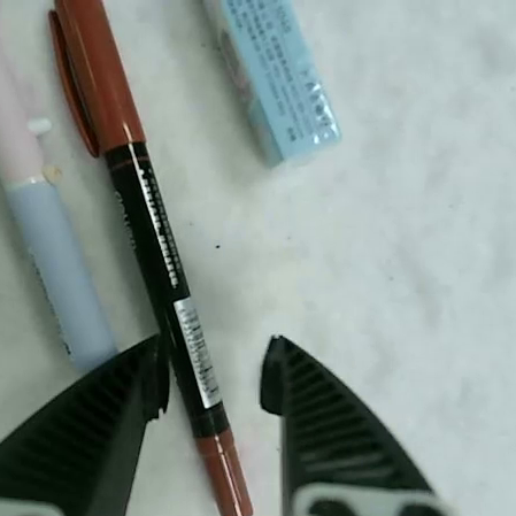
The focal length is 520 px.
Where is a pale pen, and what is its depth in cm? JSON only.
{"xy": [38, 230], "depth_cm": 13.7}
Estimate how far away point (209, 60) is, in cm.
14.7
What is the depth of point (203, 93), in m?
0.147
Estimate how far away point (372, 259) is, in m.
0.155
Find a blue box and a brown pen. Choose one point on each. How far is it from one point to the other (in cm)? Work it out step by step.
Blue box: pixel (272, 75), depth ≈ 13.6 cm
Brown pen: pixel (164, 277), depth ≈ 14.0 cm
Difference across the image ≈ 6.0 cm
Depth difference = 14.0 - 13.6 = 0.4 cm
Straight-line distance = √(difference across the image² + depth difference²) = √(6.0² + 0.4²) = 6.0 cm
